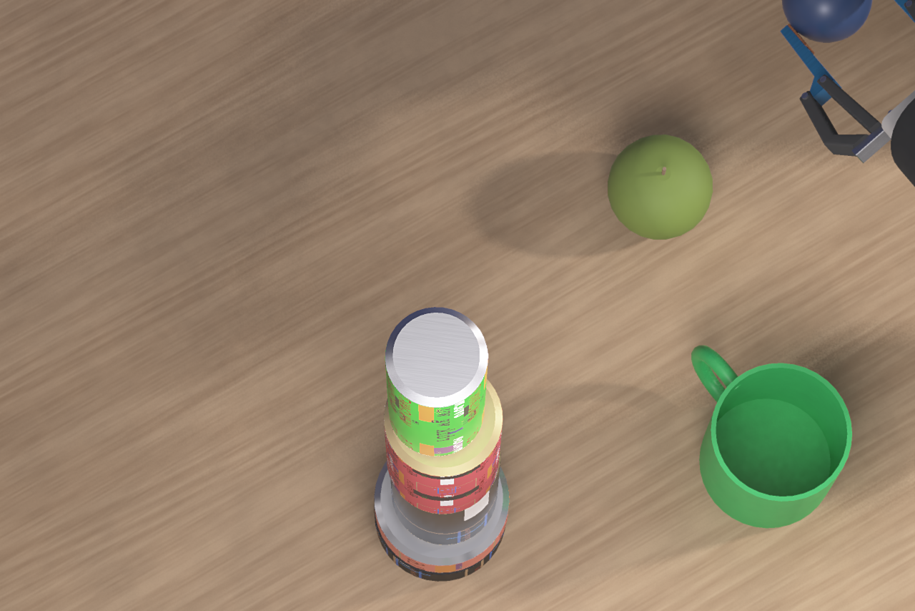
Guess how far the mug at 770,440 is from the lens. No need to be exact. Don't use digits. Two hundred ten centimetres.
Depth reading at the can at 436,380? No need to be exact. Don't use digits. One hundred sixty-five centimetres.
how far away is the surface at 399,373 from the camera in this shot
No need to be exact. Don't use digits. One hundred sixty-five centimetres.
How far does the camera sit from the surface at 412,41? No need to be exact. Don't use digits. Two hundred seventeen centimetres.
How far does the camera sit from the surface at 770,260? No need to be exact. Don't use digits. Two hundred thirteen centimetres.
Estimate depth: the surface at 745,406. No need to be exact. Don't use digits. Two hundred eleven centimetres.
